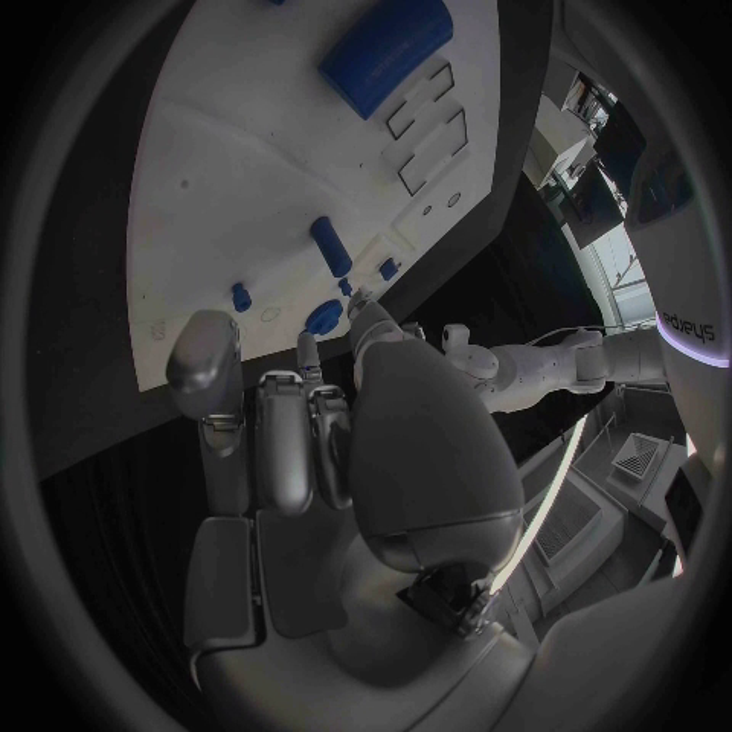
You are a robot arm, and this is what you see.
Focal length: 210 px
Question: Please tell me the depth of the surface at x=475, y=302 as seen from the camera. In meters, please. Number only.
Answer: 1.181

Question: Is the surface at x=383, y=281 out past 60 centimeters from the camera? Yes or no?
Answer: No

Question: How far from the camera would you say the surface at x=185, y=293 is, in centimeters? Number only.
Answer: 10.5

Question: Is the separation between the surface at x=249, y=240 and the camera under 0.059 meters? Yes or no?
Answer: No

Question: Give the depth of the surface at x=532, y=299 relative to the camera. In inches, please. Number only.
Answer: 40.9

